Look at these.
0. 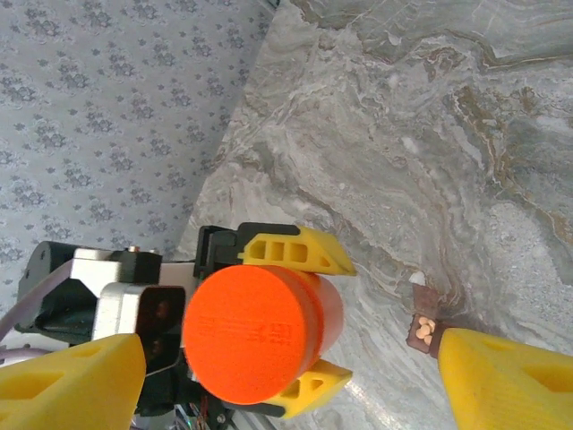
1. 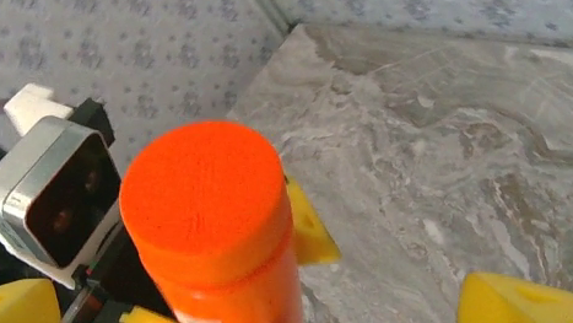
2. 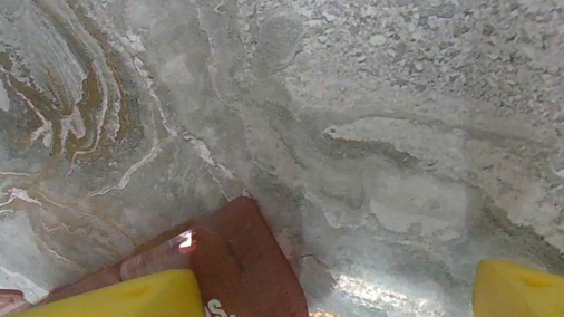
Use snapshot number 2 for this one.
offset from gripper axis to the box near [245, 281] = Left: 1.9 centimeters and up: 0.2 centimeters
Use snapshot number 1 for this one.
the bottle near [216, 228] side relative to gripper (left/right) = Left
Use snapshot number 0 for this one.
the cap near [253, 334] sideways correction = Left: 1.4 centimeters
